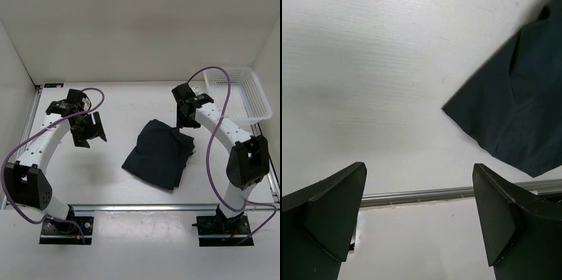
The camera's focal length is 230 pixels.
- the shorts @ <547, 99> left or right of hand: right
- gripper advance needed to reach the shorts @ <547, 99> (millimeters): 190
